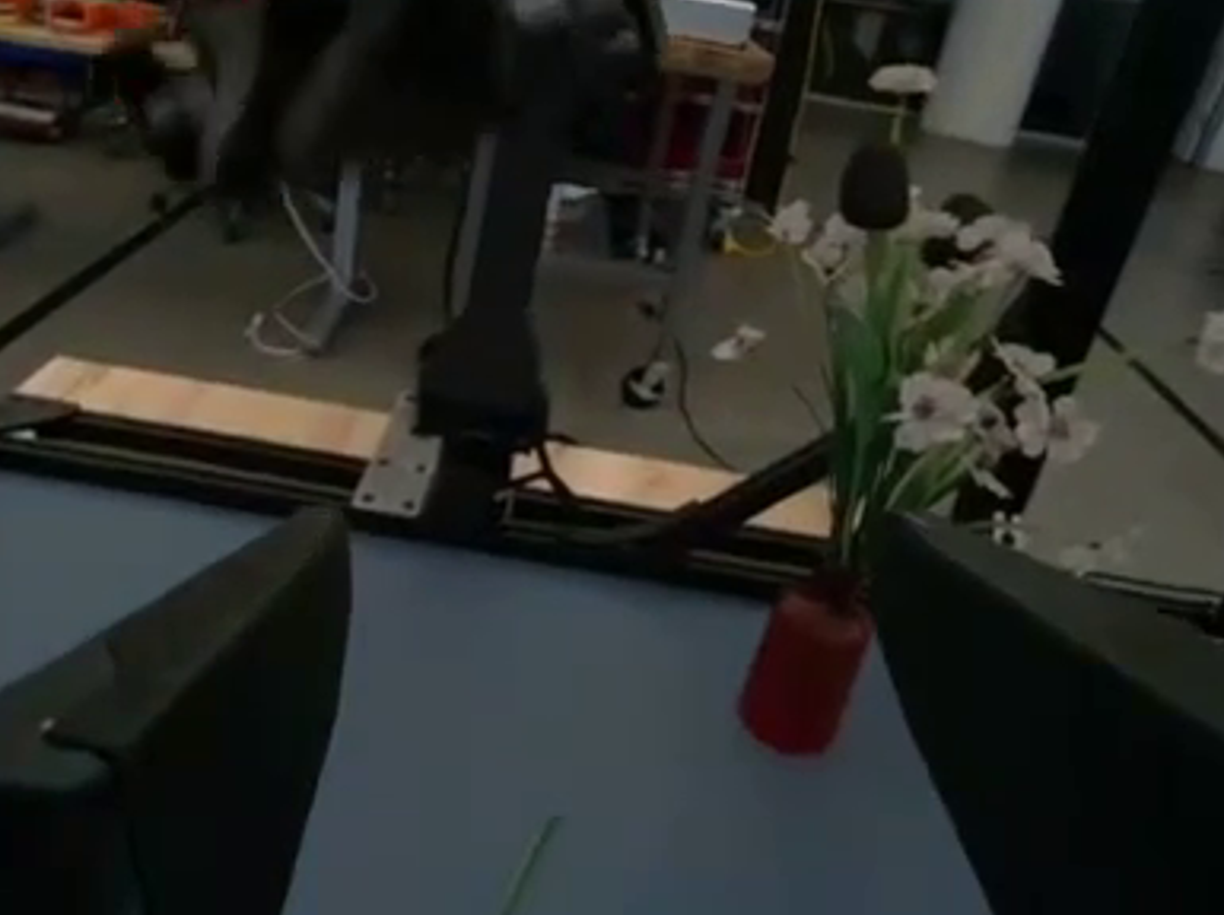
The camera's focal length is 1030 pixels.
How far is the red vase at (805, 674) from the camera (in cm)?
58.3
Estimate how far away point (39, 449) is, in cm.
76.9
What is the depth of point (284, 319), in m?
3.017
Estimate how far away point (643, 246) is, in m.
3.529
